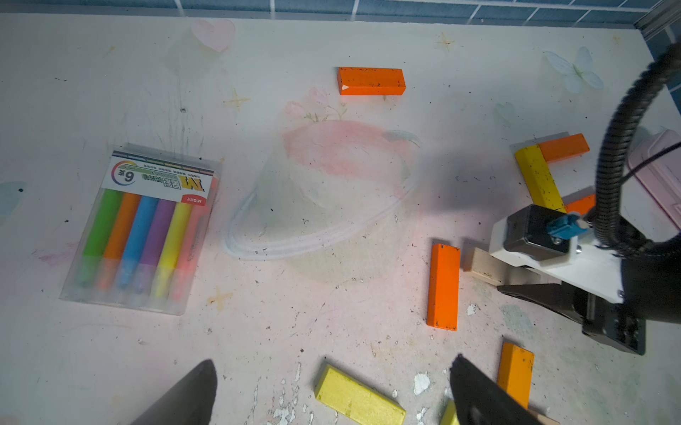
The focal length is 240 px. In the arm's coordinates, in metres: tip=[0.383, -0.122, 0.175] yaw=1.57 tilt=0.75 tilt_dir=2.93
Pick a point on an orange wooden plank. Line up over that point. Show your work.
Orange wooden plank: at (559, 149)
Spot straight below the gripper: (303, 317)
Error right in the picture ≈ 0.356 m
Error up in the picture ≈ 0.209 m
Picture right, in the arm's axes = (cos(yaw), sin(yaw)) = (cos(1.57), sin(1.57)) = (0.001, 1.000)
Picture up, in the arm's axes = (-sin(yaw), cos(yaw)) = (-1.000, 0.001)
Move = error right · picture right + error up · picture up = 0.356 · (0.001, 1.000) + 0.209 · (-1.000, 0.001) = (-0.209, 0.356) m
New position = tip + move = (0.383, -0.122) + (-0.209, 0.356) = (0.174, 0.234) m
Distance to move = √((-0.209)² + 0.356²) = 0.413 m
Lined up already (within 0.02 m)? 0.413 ≥ 0.02, so no
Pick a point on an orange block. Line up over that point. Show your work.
Orange block: at (445, 257)
Spot straight below the gripper: (303, 317)
Error right in the picture ≈ 0.161 m
Error up in the picture ≈ 0.060 m
Picture right, in the arm's axes = (cos(yaw), sin(yaw)) = (cos(1.57), sin(1.57)) = (0.001, 1.000)
Picture up, in the arm's axes = (-sin(yaw), cos(yaw)) = (-1.000, 0.001)
Move = error right · picture right + error up · picture up = 0.161 · (0.001, 1.000) + 0.060 · (-1.000, 0.001) = (-0.060, 0.161) m
New position = tip + move = (0.383, -0.122) + (-0.060, 0.161) = (0.323, 0.039) m
Distance to move = √((-0.060)² + 0.161²) = 0.172 m
Lined up already (within 0.02 m)? 0.172 ≥ 0.02, so no
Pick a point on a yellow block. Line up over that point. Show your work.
Yellow block: at (530, 160)
Spot straight below the gripper: (303, 317)
Error right in the picture ≈ 0.303 m
Error up in the picture ≈ 0.188 m
Picture right, in the arm's axes = (cos(yaw), sin(yaw)) = (cos(1.57), sin(1.57)) = (0.001, 1.000)
Picture up, in the arm's axes = (-sin(yaw), cos(yaw)) = (-1.000, 0.001)
Move = error right · picture right + error up · picture up = 0.303 · (0.001, 1.000) + 0.188 · (-1.000, 0.001) = (-0.188, 0.303) m
New position = tip + move = (0.383, -0.122) + (-0.188, 0.303) = (0.195, 0.181) m
Distance to move = √((-0.188)² + 0.303²) = 0.357 m
Lined up already (within 0.02 m)? 0.357 ≥ 0.02, so no
